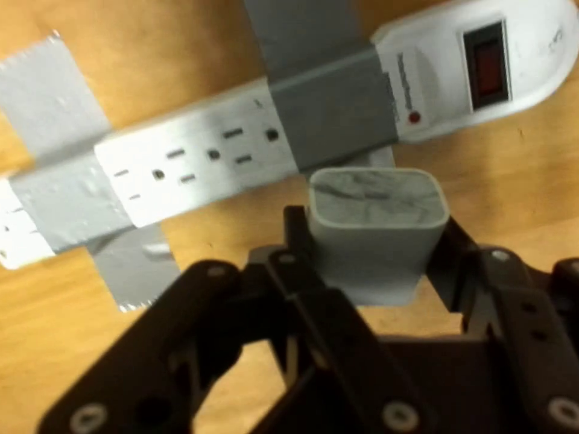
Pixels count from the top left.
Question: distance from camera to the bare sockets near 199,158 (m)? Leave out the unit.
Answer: 0.204

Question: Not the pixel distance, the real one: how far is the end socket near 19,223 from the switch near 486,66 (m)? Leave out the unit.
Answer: 0.225

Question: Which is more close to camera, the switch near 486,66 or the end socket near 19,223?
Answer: switch

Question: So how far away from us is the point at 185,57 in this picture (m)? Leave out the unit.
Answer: 0.212

